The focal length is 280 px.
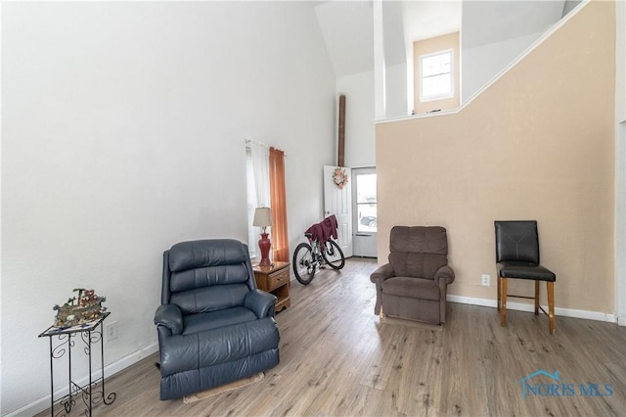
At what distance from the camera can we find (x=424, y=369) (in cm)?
225

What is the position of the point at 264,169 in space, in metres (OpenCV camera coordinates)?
(-0.71, -0.57, 4.11)

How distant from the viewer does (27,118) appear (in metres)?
1.87

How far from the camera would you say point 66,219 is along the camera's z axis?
2.04 m

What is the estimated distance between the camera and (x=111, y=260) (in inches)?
91.0

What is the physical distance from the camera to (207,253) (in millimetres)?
2656

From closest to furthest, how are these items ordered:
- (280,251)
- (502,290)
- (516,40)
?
(502,290)
(280,251)
(516,40)

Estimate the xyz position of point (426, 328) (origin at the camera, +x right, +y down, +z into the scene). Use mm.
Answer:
(1201, 1263, 2953)

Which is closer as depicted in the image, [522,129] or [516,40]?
[522,129]

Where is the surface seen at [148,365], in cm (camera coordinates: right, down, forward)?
(-143, 136, 243)

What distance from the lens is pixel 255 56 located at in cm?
403

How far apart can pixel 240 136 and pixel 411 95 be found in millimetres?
4311

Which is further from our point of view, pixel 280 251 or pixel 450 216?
pixel 280 251

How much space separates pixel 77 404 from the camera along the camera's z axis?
1966 mm

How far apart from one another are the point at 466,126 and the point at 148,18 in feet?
12.0

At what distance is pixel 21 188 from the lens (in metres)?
1.83

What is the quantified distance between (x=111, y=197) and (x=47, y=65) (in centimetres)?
100

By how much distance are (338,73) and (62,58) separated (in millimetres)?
5639

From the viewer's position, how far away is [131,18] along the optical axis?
2482mm

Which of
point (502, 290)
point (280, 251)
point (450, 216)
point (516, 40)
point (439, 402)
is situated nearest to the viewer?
point (439, 402)

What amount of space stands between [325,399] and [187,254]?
164cm

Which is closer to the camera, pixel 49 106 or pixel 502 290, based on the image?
pixel 49 106

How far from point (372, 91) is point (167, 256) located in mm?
5705
